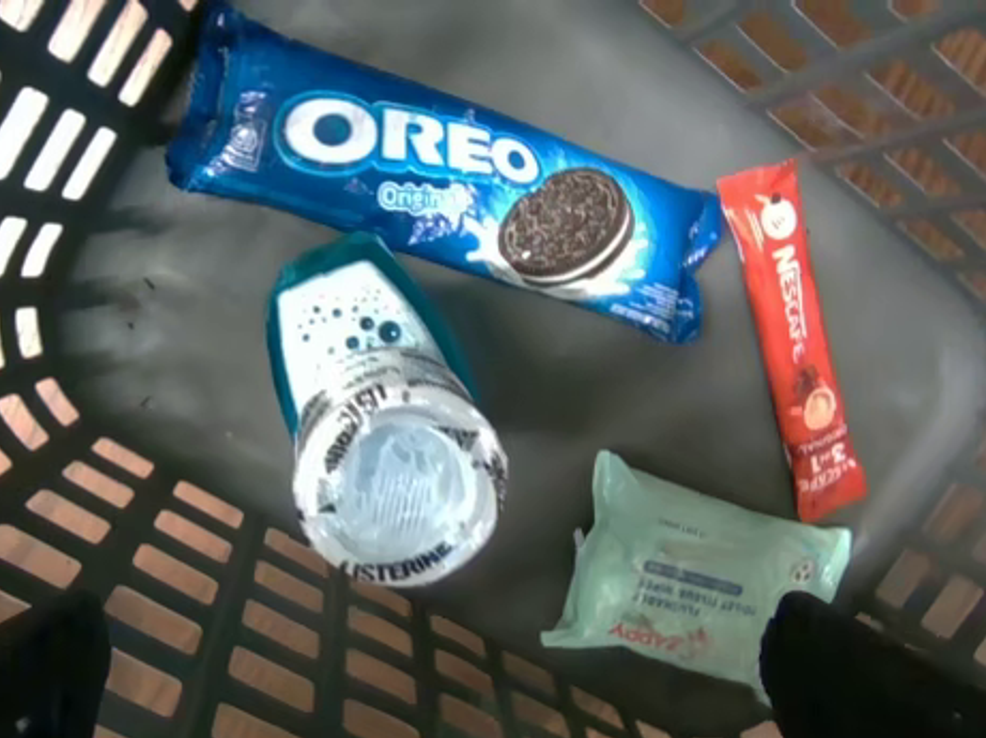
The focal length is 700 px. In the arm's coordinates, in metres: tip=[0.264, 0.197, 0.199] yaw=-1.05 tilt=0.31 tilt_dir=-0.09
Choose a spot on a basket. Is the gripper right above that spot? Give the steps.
Basket: pixel (148, 321)
Where the gripper would land: (412, 599)
Offset right in the image: about -0.071 m
Offset up in the image: about 0.022 m
Image right, in the arm's axes = (cos(yaw), sin(yaw)) = (cos(-1.05), sin(-1.05)) = (0.498, -0.867)
Image up, in the arm's axes = (-sin(yaw), cos(yaw)) = (0.867, 0.498)
Move = offset right * image right + offset up * image up = -0.071 * (0.498, -0.867) + 0.022 * (0.867, 0.498) = (-0.016, 0.073) m
Goal = tip + move = (0.264, 0.197) + (-0.016, 0.073) = (0.248, 0.270) m
Distance to move = sqrt((-0.016)^2 + 0.073^2) = 0.075 m
Lined up (within 0.02 m)? 0.075 >= 0.02, so no
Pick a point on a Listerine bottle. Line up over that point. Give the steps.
Listerine bottle: pixel (381, 463)
Where the gripper would land: (412, 599)
Offset right in the image: about -0.005 m
Offset up in the image: about 0.021 m
Image right, in the arm's axes = (cos(yaw), sin(yaw)) = (cos(-1.05), sin(-1.05)) = (0.498, -0.867)
Image up, in the arm's axes = (-sin(yaw), cos(yaw)) = (0.867, 0.498)
Move = offset right * image right + offset up * image up = -0.005 * (0.498, -0.867) + 0.021 * (0.867, 0.498) = (0.016, 0.015) m
Goal = tip + move = (0.264, 0.197) + (0.016, 0.015) = (0.280, 0.212) m
Distance to move = sqrt(0.016^2 + 0.015^2) = 0.022 m
Lined up already (within 0.02 m)? 0.022 >= 0.02, so no
